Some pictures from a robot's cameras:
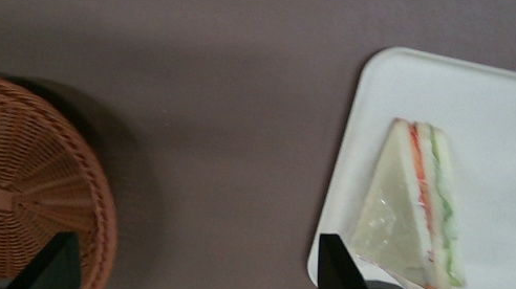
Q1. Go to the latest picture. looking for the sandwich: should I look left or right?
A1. Right.

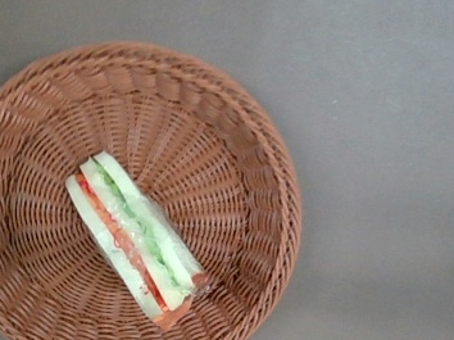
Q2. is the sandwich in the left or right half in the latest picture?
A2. Left.

